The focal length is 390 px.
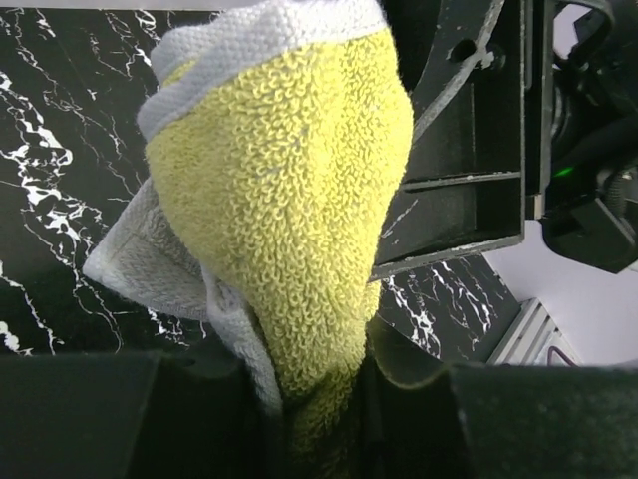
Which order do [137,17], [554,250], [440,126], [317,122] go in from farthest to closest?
1. [137,17]
2. [554,250]
3. [440,126]
4. [317,122]

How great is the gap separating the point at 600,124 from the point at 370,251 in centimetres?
18.3

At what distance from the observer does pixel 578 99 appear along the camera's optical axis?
0.18 m

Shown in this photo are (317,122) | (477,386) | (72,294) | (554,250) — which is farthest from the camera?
(72,294)

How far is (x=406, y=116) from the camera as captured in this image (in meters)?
0.09

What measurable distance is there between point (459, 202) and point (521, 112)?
35 mm

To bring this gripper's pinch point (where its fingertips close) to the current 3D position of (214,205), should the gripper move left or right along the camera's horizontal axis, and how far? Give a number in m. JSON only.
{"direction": "left", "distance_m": 0.019}

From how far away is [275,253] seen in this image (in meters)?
0.08

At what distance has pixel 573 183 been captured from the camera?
21.3 cm

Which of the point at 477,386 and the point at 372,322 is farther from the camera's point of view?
the point at 372,322

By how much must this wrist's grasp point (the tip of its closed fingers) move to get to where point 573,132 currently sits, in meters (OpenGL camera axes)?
(0.128, 0.074, -0.042)

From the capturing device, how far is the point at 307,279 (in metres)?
0.08

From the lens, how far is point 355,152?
82 mm

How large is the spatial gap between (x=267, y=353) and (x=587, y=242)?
21.4cm

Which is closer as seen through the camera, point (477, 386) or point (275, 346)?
point (477, 386)

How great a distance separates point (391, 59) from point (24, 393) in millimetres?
85

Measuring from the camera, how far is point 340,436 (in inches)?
3.31

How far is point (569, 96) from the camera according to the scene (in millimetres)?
179

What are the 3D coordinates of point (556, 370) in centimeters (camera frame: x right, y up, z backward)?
(2.1, -1.1, -3.3)

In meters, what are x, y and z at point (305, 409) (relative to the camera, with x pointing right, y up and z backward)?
(-0.003, -0.035, -0.081)

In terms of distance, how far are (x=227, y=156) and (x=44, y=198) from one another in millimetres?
409

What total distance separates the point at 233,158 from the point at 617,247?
0.757ft

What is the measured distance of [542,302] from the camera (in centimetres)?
79.2

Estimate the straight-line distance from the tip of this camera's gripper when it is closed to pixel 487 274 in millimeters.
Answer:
672

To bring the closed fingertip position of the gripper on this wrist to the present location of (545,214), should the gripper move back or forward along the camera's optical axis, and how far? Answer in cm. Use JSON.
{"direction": "forward", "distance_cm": 6.7}

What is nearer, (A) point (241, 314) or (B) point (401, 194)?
(A) point (241, 314)

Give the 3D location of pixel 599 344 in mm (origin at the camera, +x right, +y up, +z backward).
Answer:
(544, -198, -749)
